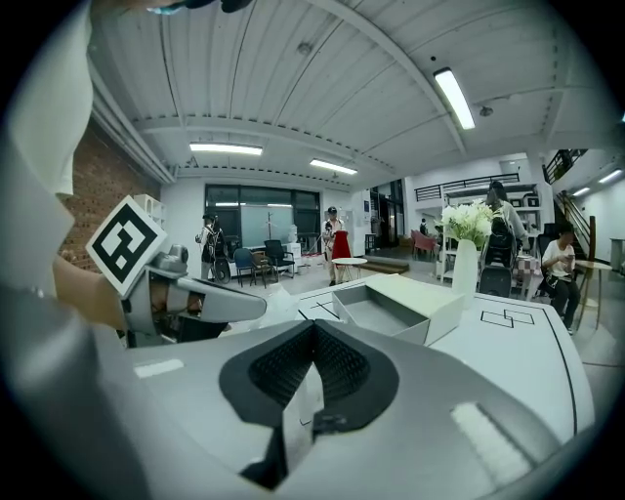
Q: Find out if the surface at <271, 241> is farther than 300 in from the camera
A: no
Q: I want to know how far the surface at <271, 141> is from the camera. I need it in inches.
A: about 93.5 in
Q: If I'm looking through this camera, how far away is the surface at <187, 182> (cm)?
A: about 292.0 cm
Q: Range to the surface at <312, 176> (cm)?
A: about 420.3 cm
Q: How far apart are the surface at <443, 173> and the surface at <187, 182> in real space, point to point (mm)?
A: about 8139 mm
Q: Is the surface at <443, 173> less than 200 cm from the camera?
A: no
